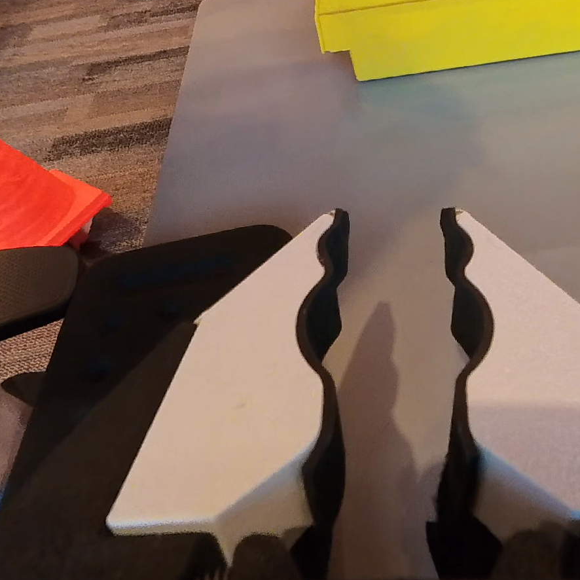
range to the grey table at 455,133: 11.3 in.
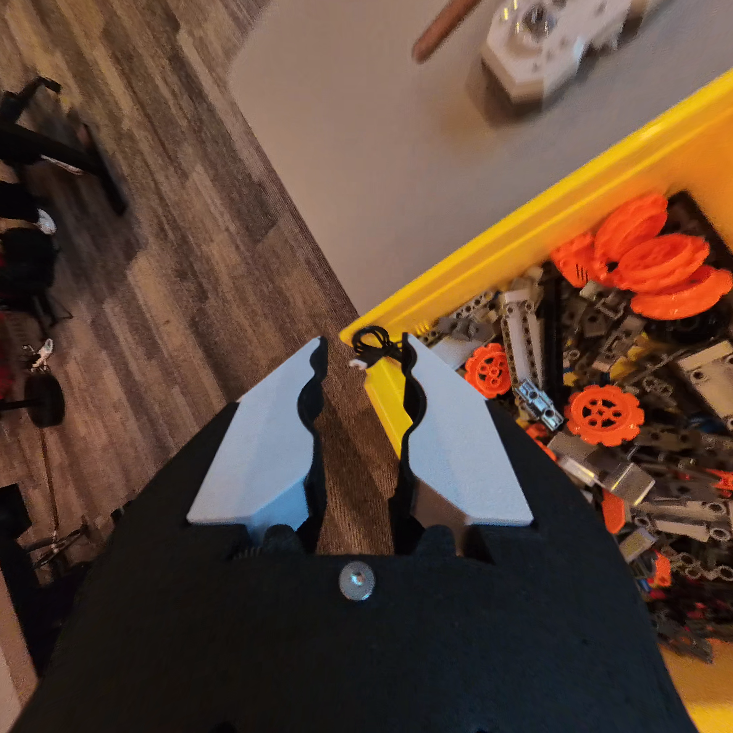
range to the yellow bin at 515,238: 6.2 in.
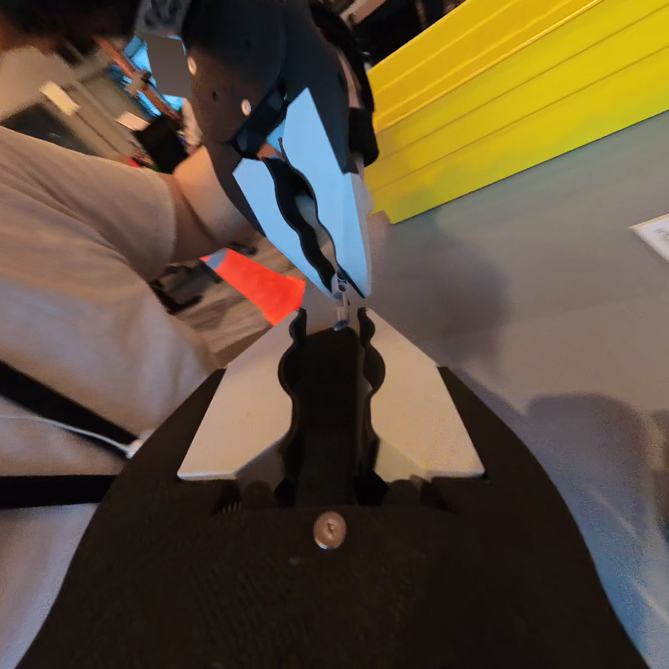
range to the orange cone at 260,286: 54.3 in.
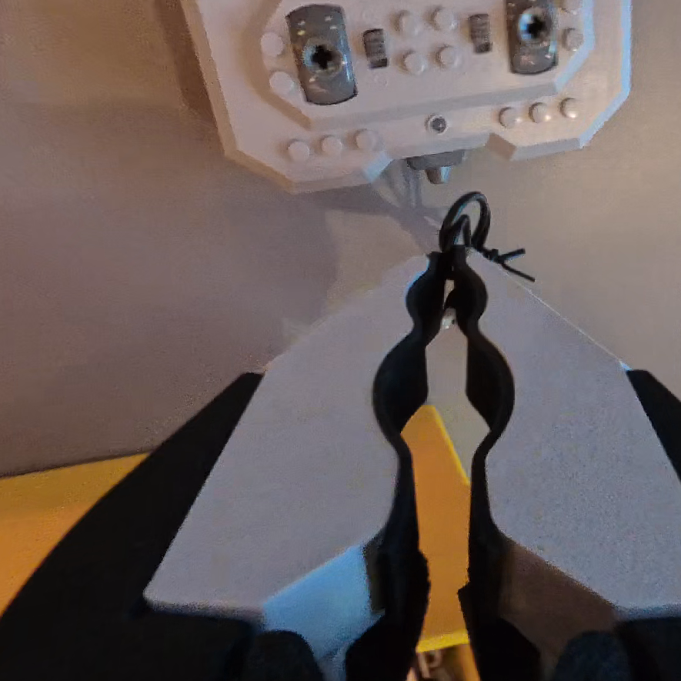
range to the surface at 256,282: 8.0 in.
